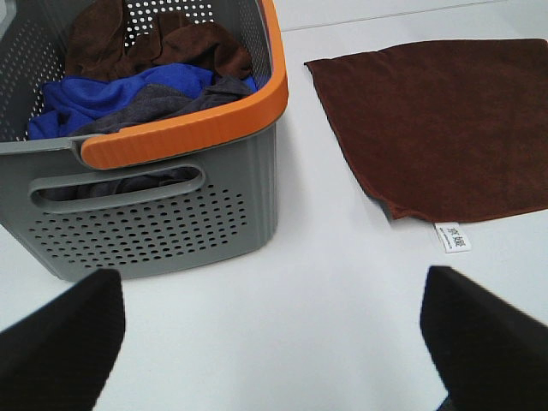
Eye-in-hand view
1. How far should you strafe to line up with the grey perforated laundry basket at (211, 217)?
Left: 4.8 centimetres.
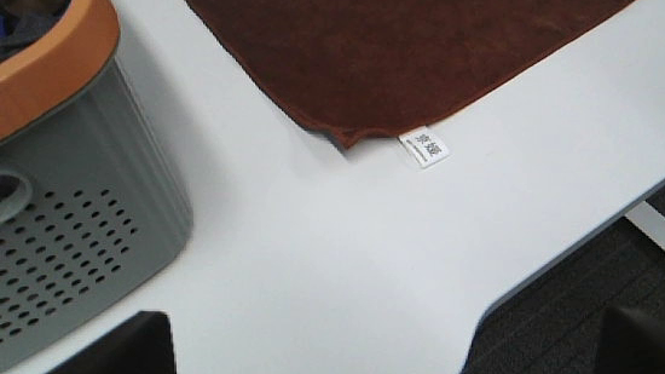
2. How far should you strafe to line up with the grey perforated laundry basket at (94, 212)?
Left: 15.2 centimetres.
